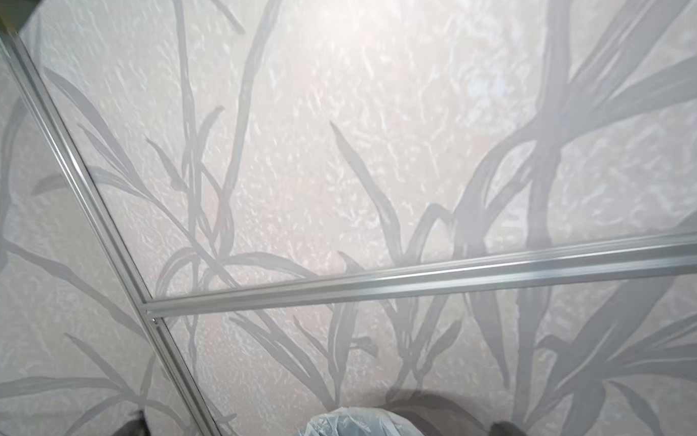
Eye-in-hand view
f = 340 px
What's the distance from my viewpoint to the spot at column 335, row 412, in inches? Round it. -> Close to 17 inches.
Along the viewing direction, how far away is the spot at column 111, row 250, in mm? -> That's 683 millimetres.
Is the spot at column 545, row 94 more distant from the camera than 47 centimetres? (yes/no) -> no
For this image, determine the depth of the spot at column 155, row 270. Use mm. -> 692 millimetres from the camera.
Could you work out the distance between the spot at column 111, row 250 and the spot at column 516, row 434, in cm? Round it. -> Around 81 centimetres.
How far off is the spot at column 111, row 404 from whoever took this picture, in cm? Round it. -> Roughly 64 centimetres from the viewpoint.
